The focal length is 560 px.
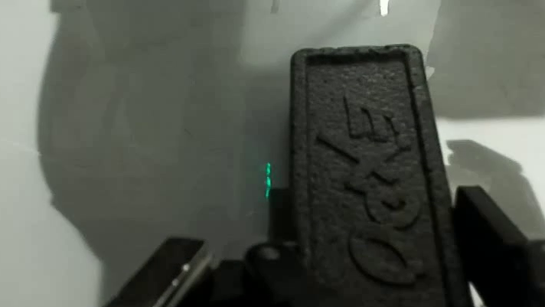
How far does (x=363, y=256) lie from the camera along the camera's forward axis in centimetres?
15.5

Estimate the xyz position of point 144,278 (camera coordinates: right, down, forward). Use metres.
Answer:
(-0.026, 0.025, 0.112)

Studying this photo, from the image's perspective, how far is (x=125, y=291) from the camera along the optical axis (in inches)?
4.25

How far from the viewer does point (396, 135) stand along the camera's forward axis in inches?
7.17

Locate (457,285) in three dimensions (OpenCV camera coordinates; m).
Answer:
(0.050, 0.036, 0.150)

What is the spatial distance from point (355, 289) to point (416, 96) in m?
0.072

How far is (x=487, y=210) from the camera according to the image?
0.480ft

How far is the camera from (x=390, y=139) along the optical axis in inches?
7.14

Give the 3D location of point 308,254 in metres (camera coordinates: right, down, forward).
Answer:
(0.010, 0.028, 0.155)

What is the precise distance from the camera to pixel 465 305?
5.76 inches

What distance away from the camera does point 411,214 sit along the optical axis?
0.163 m

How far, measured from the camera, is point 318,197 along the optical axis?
170 mm

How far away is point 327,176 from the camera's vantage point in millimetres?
174
